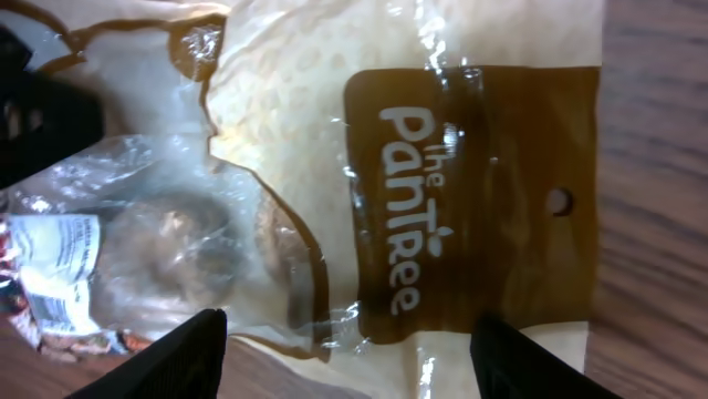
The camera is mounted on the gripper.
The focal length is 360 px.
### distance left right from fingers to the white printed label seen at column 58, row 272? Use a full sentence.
The side-to-side move that centers the gripper on the white printed label seen at column 58, row 272 is 10.6 cm to the left.

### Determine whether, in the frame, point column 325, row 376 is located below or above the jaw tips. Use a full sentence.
Point column 325, row 376 appears below the jaw tips in the frame.

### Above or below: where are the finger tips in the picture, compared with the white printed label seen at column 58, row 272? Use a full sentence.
In the picture, the finger tips are below the white printed label seen at column 58, row 272.

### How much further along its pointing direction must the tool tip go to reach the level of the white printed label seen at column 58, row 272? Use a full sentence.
The white printed label seen at column 58, row 272 lies ahead of the gripper tips, along the gripper axis, by 3.3 cm.

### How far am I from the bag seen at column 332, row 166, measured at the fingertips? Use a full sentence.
Right now, the bag seen at column 332, row 166 is 4.6 cm from the gripper tips.

